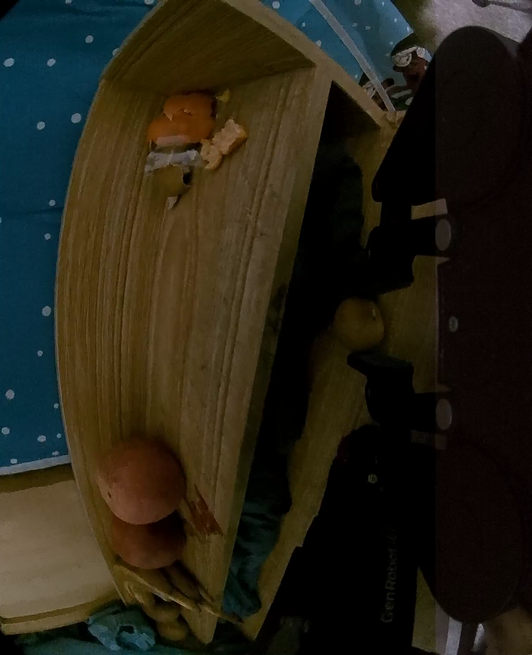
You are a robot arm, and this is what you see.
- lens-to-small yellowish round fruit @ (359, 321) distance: 14.7 cm.
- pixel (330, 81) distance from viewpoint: 11.0 cm.
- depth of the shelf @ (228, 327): 14.8 cm.
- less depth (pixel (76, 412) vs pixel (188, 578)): Pixel (76, 412).
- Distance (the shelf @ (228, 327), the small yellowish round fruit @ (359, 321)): 6.4 cm.
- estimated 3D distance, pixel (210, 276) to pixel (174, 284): 3.6 cm.
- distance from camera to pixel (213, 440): 16.4 cm.
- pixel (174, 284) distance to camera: 17.6 cm.
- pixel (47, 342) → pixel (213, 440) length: 13.0 cm.
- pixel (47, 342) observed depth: 16.1 cm.
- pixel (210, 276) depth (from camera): 15.4 cm.
